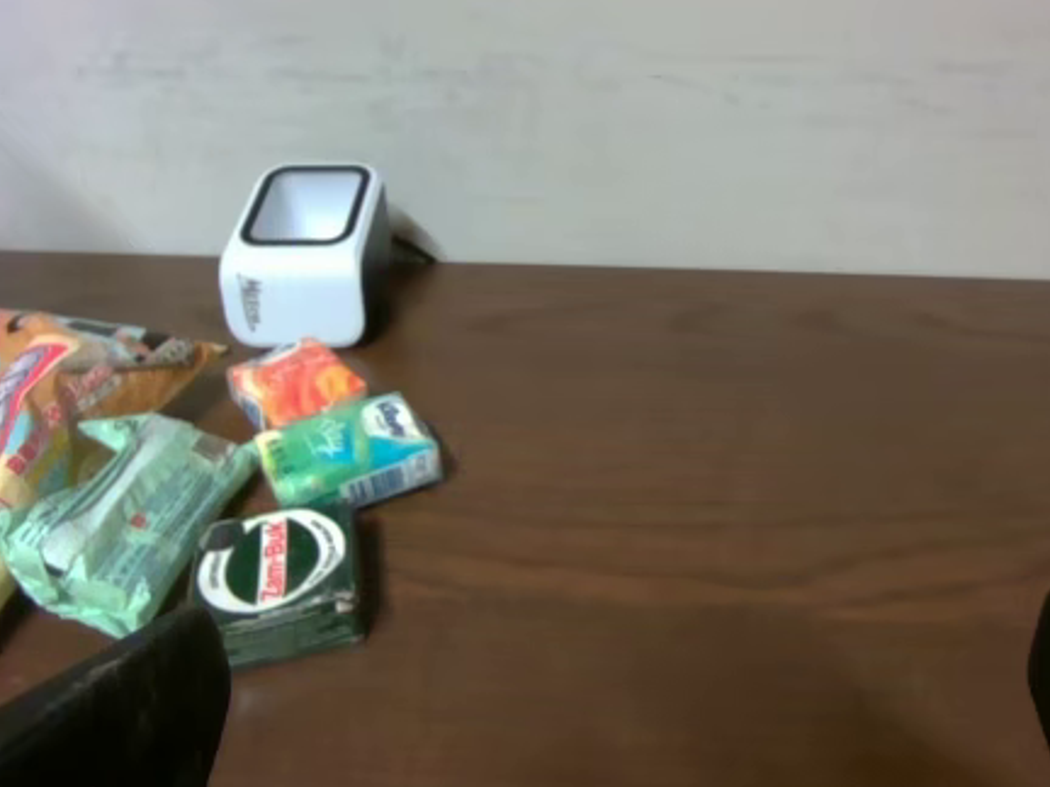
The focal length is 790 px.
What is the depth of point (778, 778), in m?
0.253
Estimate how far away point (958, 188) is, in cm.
56.0
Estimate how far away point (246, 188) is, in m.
0.603
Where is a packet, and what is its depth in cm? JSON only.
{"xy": [96, 547], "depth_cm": 30.1}
